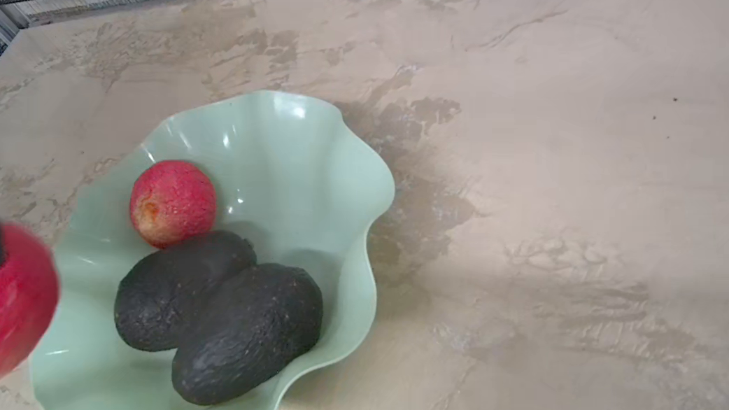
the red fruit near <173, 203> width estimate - 54mm
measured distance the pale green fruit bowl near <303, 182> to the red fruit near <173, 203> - 84mm
